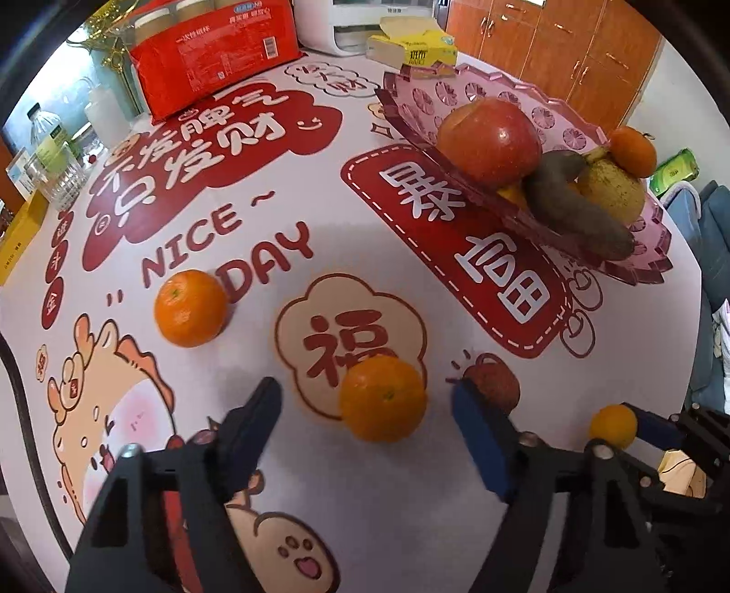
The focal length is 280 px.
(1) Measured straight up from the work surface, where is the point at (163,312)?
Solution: 3.2 centimeters
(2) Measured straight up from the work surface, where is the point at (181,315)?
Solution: 3.1 centimeters
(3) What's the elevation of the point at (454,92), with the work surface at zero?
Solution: 4.4 centimeters
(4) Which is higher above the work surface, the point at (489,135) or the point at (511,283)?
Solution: the point at (489,135)
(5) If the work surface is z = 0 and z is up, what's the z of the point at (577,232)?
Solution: 6.9 centimeters
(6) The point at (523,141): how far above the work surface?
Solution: 7.8 centimeters
